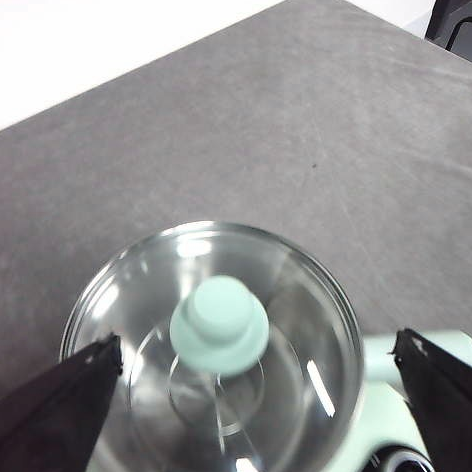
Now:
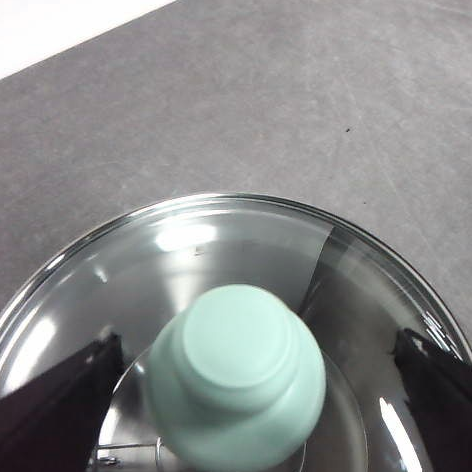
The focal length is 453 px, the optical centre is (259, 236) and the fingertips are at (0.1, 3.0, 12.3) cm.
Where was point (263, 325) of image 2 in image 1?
[235, 296]
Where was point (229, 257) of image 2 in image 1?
[219, 263]
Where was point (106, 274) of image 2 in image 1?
[147, 268]
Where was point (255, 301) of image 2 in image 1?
[232, 284]
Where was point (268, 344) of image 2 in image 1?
[237, 305]
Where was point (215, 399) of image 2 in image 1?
[211, 331]
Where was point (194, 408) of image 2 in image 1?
[199, 337]
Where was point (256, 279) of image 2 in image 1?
[234, 276]
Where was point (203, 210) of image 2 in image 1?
[202, 232]
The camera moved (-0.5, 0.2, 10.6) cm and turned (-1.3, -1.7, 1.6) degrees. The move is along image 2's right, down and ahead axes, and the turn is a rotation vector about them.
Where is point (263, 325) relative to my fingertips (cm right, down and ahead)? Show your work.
Same point in image 1: (235, 296)
Lens distortion: small
Without the rotation = (235, 296) rotated by (1.3, 1.7, -1.6) degrees = (250, 286)
Disparity in y = 286 - 325 = -39 px
Pixels from centre = 286 - 236 = 50 px
Depth = (focal length · move down - pixels from centre · move ahead) / disparity = (453 · 0.2 - 50 · 10.6) / (-39) = (90.6 - 530) / (-39) = -439.4 / (-39) = 11.3 cm
Right of the camera = (x - centre x) · depth / focal length = (263 - 259) · 11.3 / 453 = 0.1 cm
Down from the camera = (y - centre y) · depth / focal length = (325 - 236) · 11.3 / 453 = 2.2 cm
From the fingertips = (right, down, depth) - fingertips = (0.1, 2.2, 11.3) - (0.1, 3.0, 12.3) = (0.0, -0.8, -1.0) cm
If I closed now, would that point be between the fingertips? maybe
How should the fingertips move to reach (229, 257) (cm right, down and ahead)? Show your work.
Same point in image 1: (219, 263)
Lens distortion: small
Without the rotation = (219, 263) rotated by (1.3, 1.7, -1.6) degrees = (233, 254)
Disparity in x = 233 - 229 = 4 px, too small to triangulate
Depth by eye ≈ 17.5 cm
Right of the camera = (x - centre x) · depth / focal length = (229 - 259) · 17.5 / 453 = -1.2 cm
Down from the camera = (y - centre y) · depth / focal length = (257 - 236) · 17.5 / 453 = 0.8 cm
From the fingertips = (right, down, depth) - fingertips = (-1.2, 0.8, 17.5) - (0.1, 3.0, 12.3) = (-1.3, -2.2, 5.2) cm
If I closed now, would that point be between the fingertips? no
